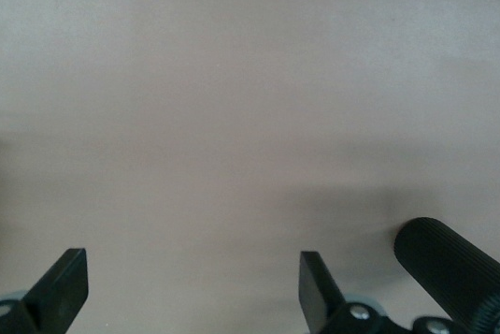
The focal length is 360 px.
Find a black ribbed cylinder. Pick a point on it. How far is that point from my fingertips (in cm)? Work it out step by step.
Where the fingertips would meet: pixel (197, 258), depth ~ 16.4 cm
Black ribbed cylinder: pixel (475, 289), depth ~ 42.9 cm
Ahead = object depth - fingertip depth = 42.9 - 16.4 = 26.5 cm
Right of the fingertips ~ 31.5 cm
Down from the fingertips ~ 13.5 cm
Straight-line distance = sqrt(ahead**2 + right**2 + down**2) = sqrt(26.5**2 + 31.5**2 + 13.5**2) = 43.3 cm
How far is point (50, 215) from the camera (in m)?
0.568
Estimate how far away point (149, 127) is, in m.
0.547
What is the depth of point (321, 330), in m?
0.107
